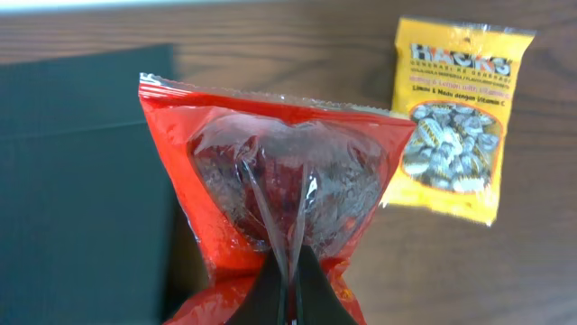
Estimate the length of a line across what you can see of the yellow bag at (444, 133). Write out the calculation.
True size: about 16.9 cm
Opposite edges: (429, 207), (467, 23)
Size in the image = sqrt((467 - 429)^2 + (207 - 23)^2) = 188 px
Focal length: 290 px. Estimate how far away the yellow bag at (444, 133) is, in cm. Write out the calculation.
Depth = focal length * true size / size in the image = 290 * 16.9 / 188 = 26.1 cm
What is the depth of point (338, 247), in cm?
10.6
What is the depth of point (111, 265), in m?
0.246
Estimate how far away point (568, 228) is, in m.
0.271
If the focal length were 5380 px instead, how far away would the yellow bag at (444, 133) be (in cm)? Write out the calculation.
Depth = focal length * true size / size in the image = 5380 * 16.9 / 188 = 483.6 cm
